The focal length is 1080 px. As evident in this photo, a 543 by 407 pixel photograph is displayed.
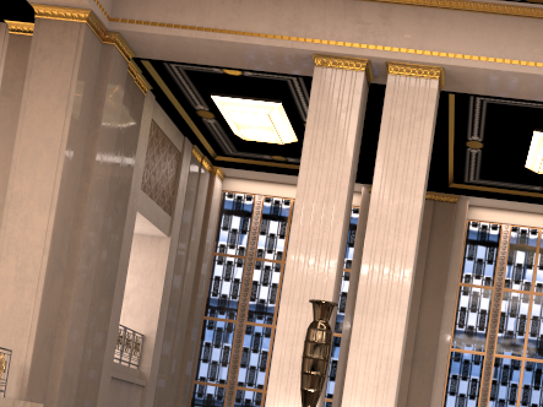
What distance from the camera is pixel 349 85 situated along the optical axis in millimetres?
15183

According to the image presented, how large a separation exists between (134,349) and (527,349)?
25.4 ft

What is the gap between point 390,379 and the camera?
14.1 metres

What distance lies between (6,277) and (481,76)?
272 inches

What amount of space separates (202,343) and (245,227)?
2.56 m

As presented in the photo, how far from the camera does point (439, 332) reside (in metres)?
20.9

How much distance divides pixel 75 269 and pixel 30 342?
134 cm

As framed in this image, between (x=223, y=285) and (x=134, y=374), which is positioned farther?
(x=223, y=285)

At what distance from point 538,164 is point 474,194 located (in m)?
2.83

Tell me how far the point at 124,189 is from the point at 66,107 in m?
2.54

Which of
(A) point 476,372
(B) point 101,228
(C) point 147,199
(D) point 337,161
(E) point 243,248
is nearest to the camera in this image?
(D) point 337,161

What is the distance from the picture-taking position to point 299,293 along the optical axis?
14593mm

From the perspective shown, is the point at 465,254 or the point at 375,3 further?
the point at 465,254

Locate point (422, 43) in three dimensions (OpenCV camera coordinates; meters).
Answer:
(2.05, -2.13, 14.98)

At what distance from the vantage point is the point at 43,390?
14711 millimetres

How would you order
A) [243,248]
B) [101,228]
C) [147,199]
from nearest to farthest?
1. [101,228]
2. [147,199]
3. [243,248]

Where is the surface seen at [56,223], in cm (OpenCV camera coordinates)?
(-283, 30, 1475)

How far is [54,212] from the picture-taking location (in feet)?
48.1

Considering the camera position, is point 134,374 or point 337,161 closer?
point 337,161

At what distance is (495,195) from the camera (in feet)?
69.2

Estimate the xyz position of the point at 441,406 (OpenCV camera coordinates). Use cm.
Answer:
(339, 401, 2111)

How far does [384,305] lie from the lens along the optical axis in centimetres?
1437

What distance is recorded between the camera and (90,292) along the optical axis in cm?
1570
